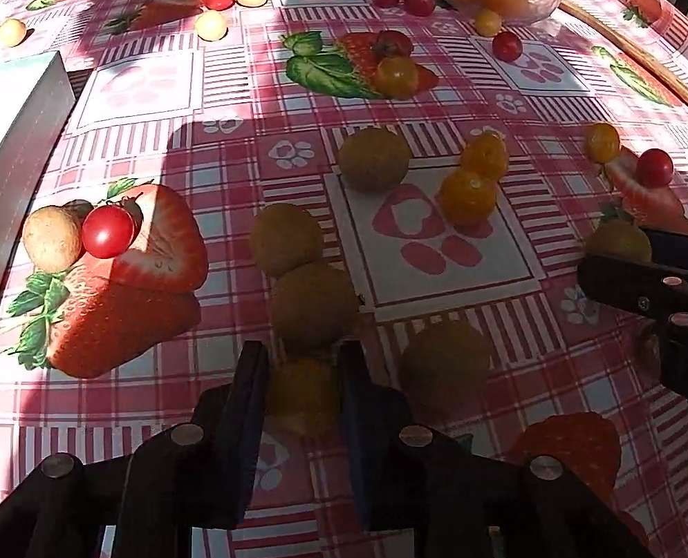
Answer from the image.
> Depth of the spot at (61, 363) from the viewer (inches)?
The depth is 4.7 in.
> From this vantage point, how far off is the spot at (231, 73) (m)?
It's roughly 0.207 m from the lens.
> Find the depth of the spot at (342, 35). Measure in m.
Around 0.237 m.
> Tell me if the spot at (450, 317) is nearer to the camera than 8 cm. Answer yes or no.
No.
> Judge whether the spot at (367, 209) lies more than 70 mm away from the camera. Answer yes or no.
Yes.
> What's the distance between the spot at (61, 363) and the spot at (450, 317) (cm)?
It comes to 13.3 cm.
